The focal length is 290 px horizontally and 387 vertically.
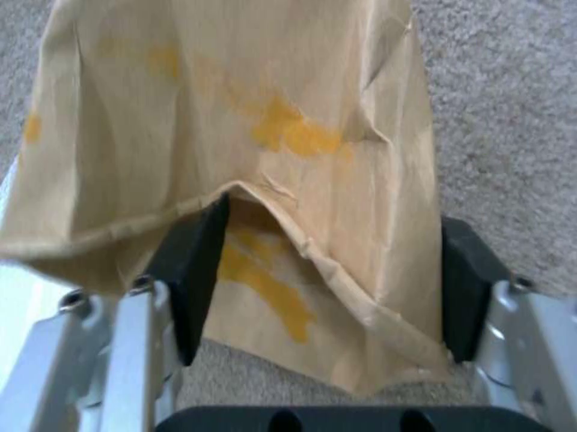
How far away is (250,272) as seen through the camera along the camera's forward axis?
0.153 m

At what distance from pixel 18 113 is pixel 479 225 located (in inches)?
11.54

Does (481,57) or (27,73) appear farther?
(27,73)

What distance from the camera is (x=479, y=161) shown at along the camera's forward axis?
14.3 centimetres

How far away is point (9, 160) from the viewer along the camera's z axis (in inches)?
7.77

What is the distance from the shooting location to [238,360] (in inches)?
6.14

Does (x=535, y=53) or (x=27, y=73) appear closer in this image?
(x=535, y=53)

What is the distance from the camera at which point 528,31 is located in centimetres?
14.9

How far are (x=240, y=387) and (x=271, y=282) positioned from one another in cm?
4.6

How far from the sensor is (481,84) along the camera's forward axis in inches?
5.87

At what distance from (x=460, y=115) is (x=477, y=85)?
0.050ft

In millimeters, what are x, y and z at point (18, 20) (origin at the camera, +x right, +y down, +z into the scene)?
(-203, -110, 219)

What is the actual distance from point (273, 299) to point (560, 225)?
13.4 cm

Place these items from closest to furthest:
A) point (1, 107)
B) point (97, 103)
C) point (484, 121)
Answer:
point (97, 103) < point (484, 121) < point (1, 107)

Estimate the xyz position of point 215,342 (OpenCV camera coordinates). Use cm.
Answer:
(-4.0, 5.2, 15.9)

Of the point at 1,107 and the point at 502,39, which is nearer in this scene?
the point at 502,39

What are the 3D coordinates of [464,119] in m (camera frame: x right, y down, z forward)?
(0.089, -0.037, 0.148)

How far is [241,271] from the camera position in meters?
0.155

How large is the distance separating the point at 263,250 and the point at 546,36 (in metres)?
0.164

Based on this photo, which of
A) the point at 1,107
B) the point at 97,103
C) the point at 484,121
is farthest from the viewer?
the point at 1,107

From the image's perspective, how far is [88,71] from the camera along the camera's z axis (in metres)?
0.110

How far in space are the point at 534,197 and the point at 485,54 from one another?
6.0 centimetres

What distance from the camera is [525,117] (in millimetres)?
142
